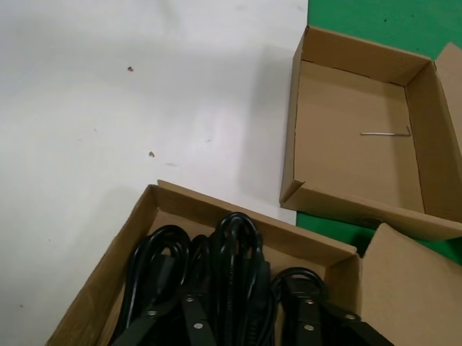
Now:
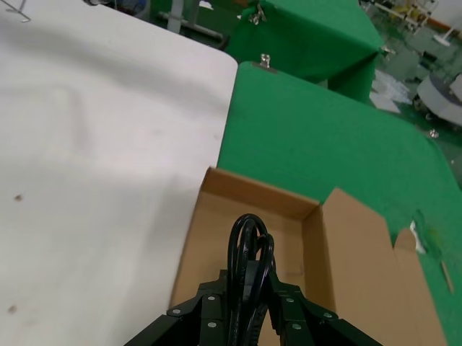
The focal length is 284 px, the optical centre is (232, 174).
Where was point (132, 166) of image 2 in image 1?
[223, 40]
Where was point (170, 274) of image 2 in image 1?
[280, 132]
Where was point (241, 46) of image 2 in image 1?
out of view
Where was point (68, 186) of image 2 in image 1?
[169, 59]
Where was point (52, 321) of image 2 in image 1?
[184, 165]
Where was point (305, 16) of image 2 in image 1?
out of view
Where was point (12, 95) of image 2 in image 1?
out of view
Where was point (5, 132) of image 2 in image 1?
[101, 15]
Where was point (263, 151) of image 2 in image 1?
[353, 21]
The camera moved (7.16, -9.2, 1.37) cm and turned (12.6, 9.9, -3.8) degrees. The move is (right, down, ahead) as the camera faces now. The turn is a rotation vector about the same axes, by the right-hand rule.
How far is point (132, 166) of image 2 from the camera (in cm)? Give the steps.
Match in image 1: (223, 40)
Lens distortion: small
With the camera's turn undone = (223, 40) rotated by (-12.6, -9.9, 3.8) degrees = (182, 107)
Disparity in y = 107 - 166 = -59 px
Pixels from centre = 107 - 174 = -67 px
Depth = (focal length * move down - pixels from centre * move ahead) / disparity = (284 * (-9.2) - (-67) * 1.37) / (-59) = (-2612.8 - (-91.79)) / (-59) = -2521.01 / (-59) = 42.7 cm
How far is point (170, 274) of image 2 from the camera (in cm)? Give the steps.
Match in image 1: (280, 132)
Lens distortion: small
With the camera's turn undone = (280, 132) rotated by (-12.6, -9.9, 3.8) degrees = (231, 197)
Disparity in y = 197 - 274 = -77 px
Pixels from centre = 197 - 174 = 23 px
Depth = (focal length * move down - pixels from centre * move ahead) / disparity = (284 * (-9.2) - 23 * 1.37) / (-77) = (-2612.8 - 31.51) / (-77) = -2644.31 / (-77) = 34.3 cm
